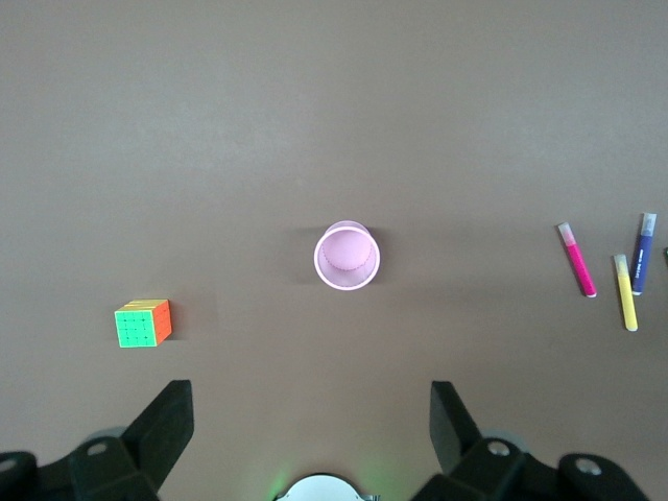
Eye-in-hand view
Measured from the camera, the surface at (142, 372) is 0.71 m away.
In camera coordinates, the surface at (84, 21) has a depth of 0.60 m.
The distance from the camera to the surface at (433, 190) is 0.63 m.
The camera is separated from the surface at (539, 403) by 0.70 m.
The depth of the surface at (386, 382) is 0.70 m.
